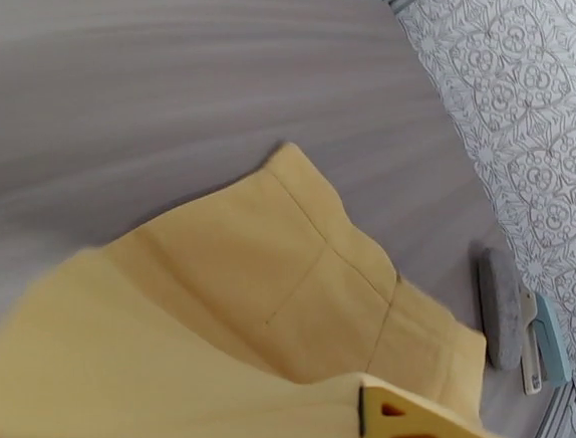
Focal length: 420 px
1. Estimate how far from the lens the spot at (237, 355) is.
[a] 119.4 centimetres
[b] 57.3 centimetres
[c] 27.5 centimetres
[c]
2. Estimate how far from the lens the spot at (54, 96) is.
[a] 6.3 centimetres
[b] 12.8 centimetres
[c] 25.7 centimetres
[c]
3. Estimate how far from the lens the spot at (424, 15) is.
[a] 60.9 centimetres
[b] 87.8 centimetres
[a]
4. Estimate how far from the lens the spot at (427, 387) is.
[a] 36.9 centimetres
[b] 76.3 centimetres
[a]
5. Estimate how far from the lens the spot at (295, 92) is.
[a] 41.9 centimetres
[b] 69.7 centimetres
[a]
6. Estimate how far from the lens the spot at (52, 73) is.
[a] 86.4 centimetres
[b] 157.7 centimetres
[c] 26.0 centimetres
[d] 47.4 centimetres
[c]
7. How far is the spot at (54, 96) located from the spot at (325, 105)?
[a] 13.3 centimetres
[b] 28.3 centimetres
[b]
